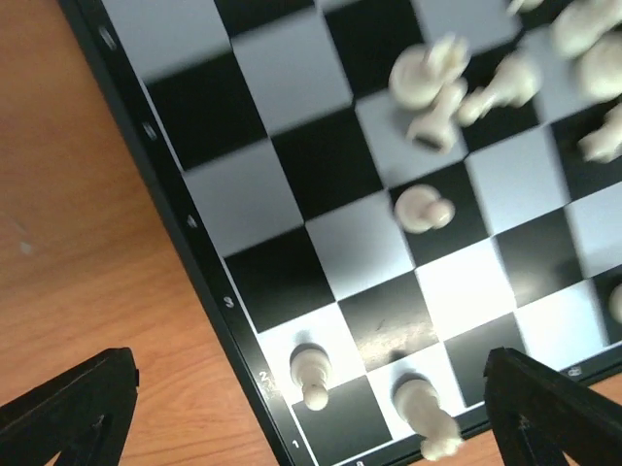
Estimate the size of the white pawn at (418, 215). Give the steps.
Actual size ≈ 1.7 cm
Edge pixels: (407, 230), (438, 192)
Size in the image = √((438 - 407)² + (230 - 192)²) = 49 px
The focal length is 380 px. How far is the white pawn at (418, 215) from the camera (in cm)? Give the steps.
Depth = focal length × actual size / size in the image = 380 × 1.7 / 49 = 13.2 cm
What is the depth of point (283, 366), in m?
0.143
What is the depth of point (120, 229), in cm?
14.7
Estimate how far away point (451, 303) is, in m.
0.145
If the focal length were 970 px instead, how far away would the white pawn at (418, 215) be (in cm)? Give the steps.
Depth = focal length × actual size / size in the image = 970 × 1.7 / 49 = 33.7 cm
